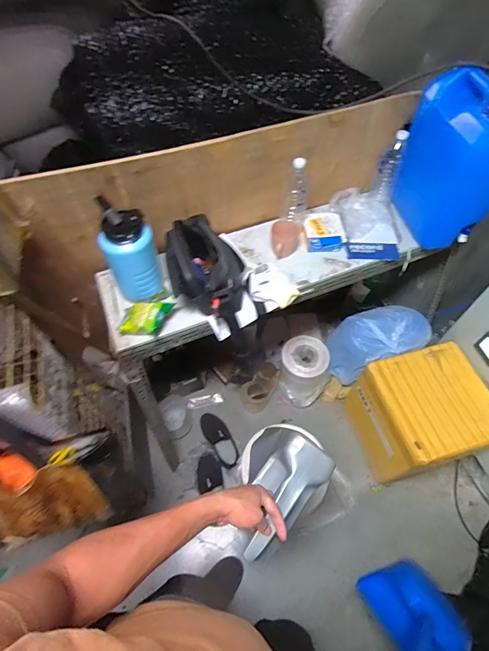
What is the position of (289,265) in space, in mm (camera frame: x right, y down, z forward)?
(141, -185, 1105)

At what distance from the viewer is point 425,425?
1252mm

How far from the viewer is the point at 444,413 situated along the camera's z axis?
128.3 cm

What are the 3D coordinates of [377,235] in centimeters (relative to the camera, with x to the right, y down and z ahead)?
(44.2, -30.1, 118.4)

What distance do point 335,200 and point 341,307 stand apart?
29.48 inches

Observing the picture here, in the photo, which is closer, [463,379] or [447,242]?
[447,242]

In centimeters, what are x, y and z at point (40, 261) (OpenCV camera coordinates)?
(-57.4, -18.1, 100.2)

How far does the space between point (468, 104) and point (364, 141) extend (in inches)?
10.81

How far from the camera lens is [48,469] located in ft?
1.99

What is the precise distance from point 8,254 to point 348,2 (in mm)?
1396

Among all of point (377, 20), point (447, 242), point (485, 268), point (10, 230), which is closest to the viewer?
point (10, 230)

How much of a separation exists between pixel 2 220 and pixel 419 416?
135.2cm

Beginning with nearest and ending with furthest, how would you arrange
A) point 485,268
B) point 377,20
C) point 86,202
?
point 86,202
point 377,20
point 485,268

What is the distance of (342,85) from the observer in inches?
53.75

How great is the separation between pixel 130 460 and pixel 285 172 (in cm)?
116.1

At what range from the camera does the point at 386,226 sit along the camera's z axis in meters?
1.21

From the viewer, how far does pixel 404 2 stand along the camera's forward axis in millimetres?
1234

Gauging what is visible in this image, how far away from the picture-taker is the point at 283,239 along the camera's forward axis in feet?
3.51

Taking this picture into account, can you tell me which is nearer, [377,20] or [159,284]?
[159,284]

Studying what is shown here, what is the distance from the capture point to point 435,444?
1.21 m

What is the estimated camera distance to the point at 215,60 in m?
1.34

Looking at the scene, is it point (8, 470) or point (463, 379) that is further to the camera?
point (463, 379)

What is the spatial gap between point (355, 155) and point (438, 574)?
63.94 inches
